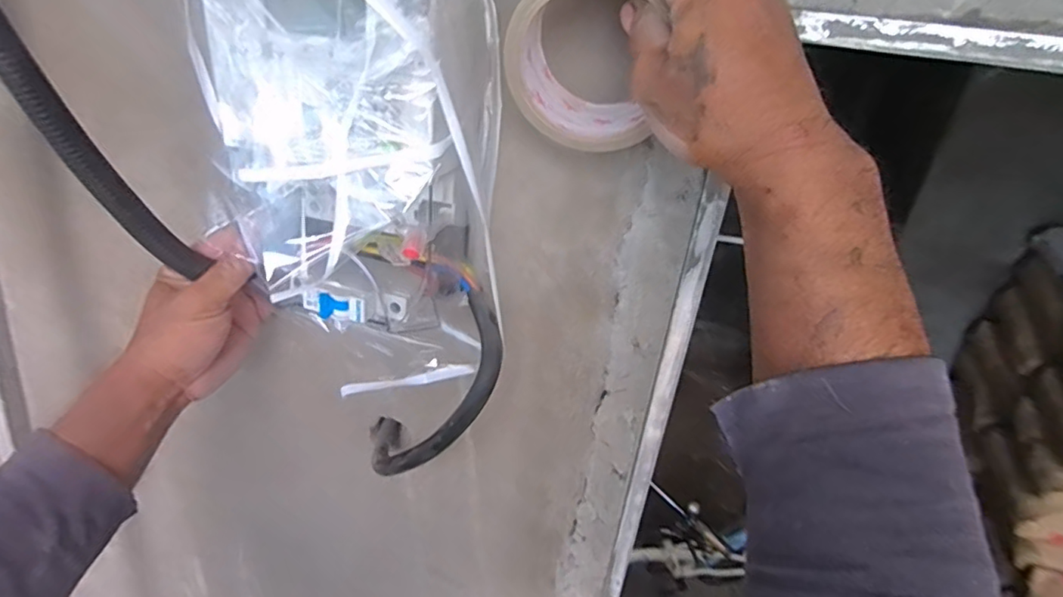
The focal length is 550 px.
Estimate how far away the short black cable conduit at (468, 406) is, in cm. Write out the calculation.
Edge pixels: (495, 314), (379, 475)
Actual size ≈ 14.4 cm
Size in the image = √((495 - 379)² + (475 - 314)²) = 198 px
Depth = focal length × actual size / size in the image = 550 × 14.4 / 198 = 40.0 cm
